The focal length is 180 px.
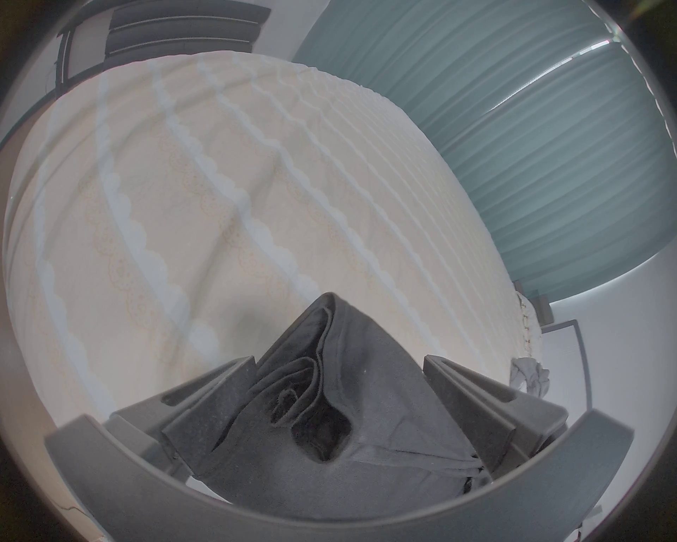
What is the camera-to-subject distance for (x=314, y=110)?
24.3 centimetres

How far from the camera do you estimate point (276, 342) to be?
112 millimetres

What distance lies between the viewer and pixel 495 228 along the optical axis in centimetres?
115.2

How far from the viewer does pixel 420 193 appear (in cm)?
35.6

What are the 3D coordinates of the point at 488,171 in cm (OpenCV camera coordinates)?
(108.1, -71.3, 97.1)

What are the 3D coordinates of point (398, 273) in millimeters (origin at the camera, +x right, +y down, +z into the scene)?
(72, 3, 210)

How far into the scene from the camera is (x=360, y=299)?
16.6 centimetres

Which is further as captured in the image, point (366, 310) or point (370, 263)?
point (370, 263)

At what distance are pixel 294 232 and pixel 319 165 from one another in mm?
105

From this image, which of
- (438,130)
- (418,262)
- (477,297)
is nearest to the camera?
(418,262)

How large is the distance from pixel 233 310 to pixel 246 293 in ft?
0.046

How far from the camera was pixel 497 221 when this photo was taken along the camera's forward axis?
3.643 feet

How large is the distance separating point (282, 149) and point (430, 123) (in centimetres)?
146.3

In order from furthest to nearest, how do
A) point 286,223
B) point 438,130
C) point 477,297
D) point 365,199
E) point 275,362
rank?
point 438,130
point 477,297
point 365,199
point 286,223
point 275,362

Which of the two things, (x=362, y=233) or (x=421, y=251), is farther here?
(x=421, y=251)

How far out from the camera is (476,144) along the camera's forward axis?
91.9 centimetres

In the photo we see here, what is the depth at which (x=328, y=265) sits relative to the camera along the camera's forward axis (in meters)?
0.158

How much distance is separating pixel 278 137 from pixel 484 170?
4.906ft

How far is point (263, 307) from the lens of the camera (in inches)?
4.52

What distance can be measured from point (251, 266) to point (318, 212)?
0.277 ft

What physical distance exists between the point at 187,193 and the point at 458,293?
15.76 inches

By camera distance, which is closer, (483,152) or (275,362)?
(275,362)

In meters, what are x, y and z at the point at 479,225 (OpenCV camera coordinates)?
(0.715, -0.231, 0.767)
